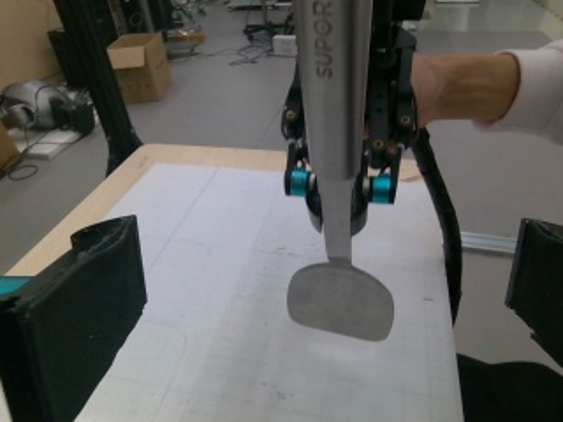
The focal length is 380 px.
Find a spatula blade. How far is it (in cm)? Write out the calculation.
Pixel: (342, 299)
Endpoints: (289, 283), (393, 308)
Size in pixels = sqrt((393 - 289)^2 + (308 - 283)^2) = 107 px
True size: about 8.6 cm
Depth = focal length * true size / size in pixels = 380 * 8.6 / 107 = 30.5 cm
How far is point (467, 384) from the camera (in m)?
0.470
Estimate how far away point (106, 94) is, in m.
1.324
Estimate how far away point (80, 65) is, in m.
1.265
